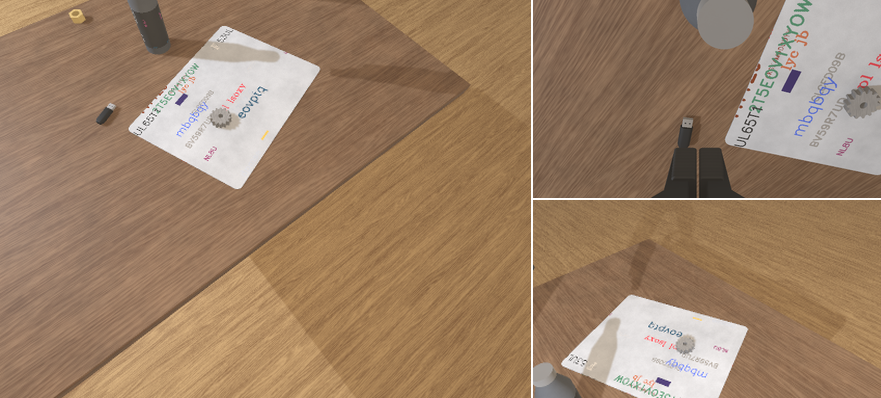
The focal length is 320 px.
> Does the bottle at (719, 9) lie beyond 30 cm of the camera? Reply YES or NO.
NO
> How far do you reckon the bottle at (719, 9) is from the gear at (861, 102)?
About 27.7 cm
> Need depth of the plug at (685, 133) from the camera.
About 39.3 cm
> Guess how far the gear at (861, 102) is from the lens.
About 37.8 cm
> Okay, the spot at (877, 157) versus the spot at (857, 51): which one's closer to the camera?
The spot at (857, 51)
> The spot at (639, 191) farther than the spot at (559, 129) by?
About 6.7 cm
